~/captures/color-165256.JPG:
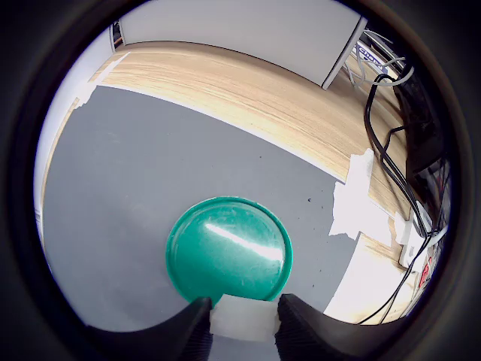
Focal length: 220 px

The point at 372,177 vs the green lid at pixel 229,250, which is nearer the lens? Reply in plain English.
It looks like the green lid at pixel 229,250 is nearer.

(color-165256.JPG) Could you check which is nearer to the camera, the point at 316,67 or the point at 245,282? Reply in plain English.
The point at 245,282 is closer to the camera.

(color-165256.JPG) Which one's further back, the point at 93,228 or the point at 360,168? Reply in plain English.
That's the point at 360,168.

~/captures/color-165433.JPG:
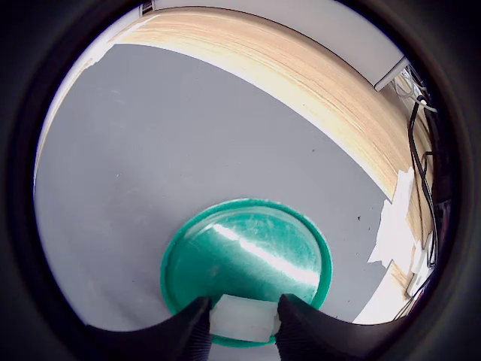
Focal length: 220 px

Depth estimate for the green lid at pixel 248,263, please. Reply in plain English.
About 9.4 cm from the camera.

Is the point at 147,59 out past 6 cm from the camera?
yes

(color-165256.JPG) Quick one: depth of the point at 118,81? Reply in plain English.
I'd say 17.3 cm.

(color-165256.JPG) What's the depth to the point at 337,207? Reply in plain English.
Roughly 15.3 cm.

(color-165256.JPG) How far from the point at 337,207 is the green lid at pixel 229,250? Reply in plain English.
Roughly 8.8 cm.

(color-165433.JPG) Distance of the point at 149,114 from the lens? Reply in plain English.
10.5 cm, roughly.

